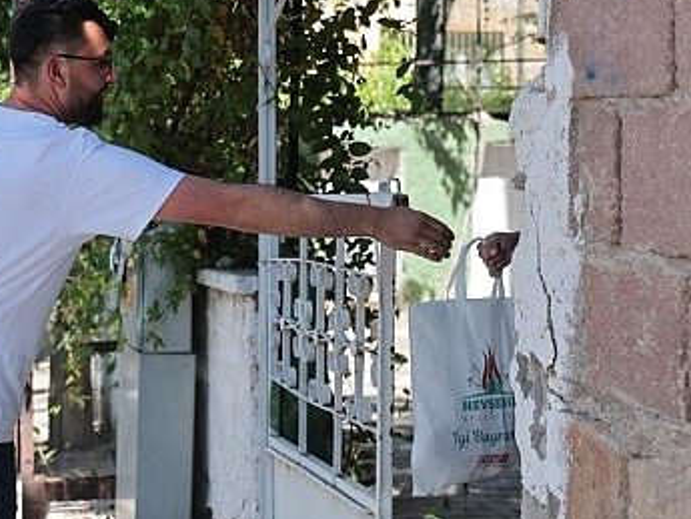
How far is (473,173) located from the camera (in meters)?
16.1

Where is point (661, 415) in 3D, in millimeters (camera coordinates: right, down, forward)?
(446, 220, 2262)

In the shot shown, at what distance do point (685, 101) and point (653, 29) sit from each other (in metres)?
0.14

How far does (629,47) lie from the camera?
7.58 feet

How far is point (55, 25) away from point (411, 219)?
110 cm

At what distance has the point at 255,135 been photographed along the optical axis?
5.92 meters

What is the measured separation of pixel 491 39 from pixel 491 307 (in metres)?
12.1

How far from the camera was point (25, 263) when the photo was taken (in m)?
3.62

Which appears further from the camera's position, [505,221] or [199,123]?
[505,221]

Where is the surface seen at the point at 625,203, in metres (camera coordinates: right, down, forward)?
(0.41, -0.08, 2.34)

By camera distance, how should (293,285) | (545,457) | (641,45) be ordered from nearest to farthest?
(641,45) < (545,457) < (293,285)

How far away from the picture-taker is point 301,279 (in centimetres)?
509

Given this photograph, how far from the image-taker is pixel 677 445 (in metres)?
2.22

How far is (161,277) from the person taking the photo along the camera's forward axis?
620 cm

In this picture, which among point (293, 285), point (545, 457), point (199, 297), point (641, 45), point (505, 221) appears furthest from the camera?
point (505, 221)

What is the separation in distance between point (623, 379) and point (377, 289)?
2016mm

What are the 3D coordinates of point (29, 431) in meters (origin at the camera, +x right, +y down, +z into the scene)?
(-1.33, 0.72, 6.77)

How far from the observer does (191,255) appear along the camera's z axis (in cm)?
614

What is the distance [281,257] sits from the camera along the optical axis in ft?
17.8

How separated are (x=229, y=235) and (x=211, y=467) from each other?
0.90 m

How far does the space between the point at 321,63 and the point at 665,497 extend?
371 cm

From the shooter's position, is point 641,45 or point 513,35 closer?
point 641,45

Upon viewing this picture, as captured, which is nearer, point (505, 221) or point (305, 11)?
point (305, 11)
